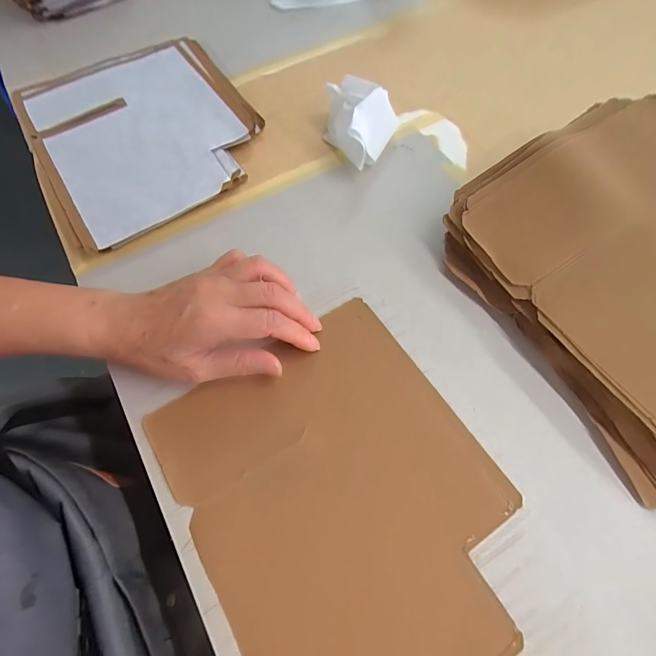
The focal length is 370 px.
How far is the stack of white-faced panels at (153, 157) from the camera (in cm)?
39.5
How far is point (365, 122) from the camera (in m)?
0.349
